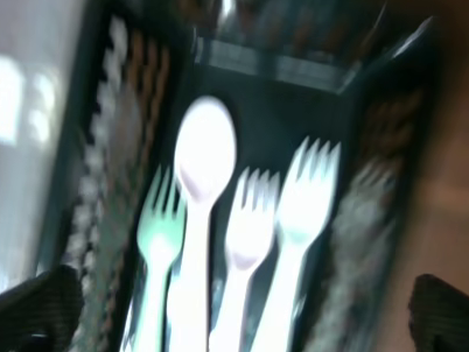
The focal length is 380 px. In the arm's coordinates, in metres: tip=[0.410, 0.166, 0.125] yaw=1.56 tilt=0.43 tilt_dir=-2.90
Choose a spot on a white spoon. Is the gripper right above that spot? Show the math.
White spoon: pixel (205, 141)
Going straight down, the gripper lands at: (268, 218)
Error right in the picture: about -0.037 m
Error up in the picture: about 0.045 m
Picture right, in the arm's axes = (cos(yaw), sin(yaw)) = (cos(1.56), sin(1.56)) = (0.011, 1.000)
Picture up, in the arm's axes = (-sin(yaw), cos(yaw)) = (-1.000, 0.011)
Move = error right * picture right + error up * picture up = -0.037 * (0.011, 1.000) + 0.045 * (-1.000, 0.011) = (-0.045, -0.037) m
New position = tip + move = (0.410, 0.166) + (-0.045, -0.037) = (0.365, 0.129) m
Distance to move = sqrt((-0.045)^2 + (-0.037)^2) = 0.058 m
Lined up (within 0.02 m)? 0.058 >= 0.02, so no
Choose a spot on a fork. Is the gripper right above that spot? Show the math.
Fork: pixel (161, 220)
Going straight down, the gripper lands at: (268, 218)
Error right in the picture: about -0.065 m
Error up in the picture: about -0.003 m
Picture right, in the arm's axes = (cos(yaw), sin(yaw)) = (cos(1.56), sin(1.56)) = (0.011, 1.000)
Picture up, in the arm's axes = (-sin(yaw), cos(yaw)) = (-1.000, 0.011)
Move = error right * picture right + error up * picture up = -0.065 * (0.011, 1.000) + (-0.003) * (-1.000, 0.011) = (0.002, -0.065) m
New position = tip + move = (0.410, 0.166) + (0.002, -0.065) = (0.412, 0.101) m
Distance to move = sqrt(0.002^2 + (-0.065)^2) = 0.065 m
Lined up (within 0.02 m)? 0.065 >= 0.02, so no
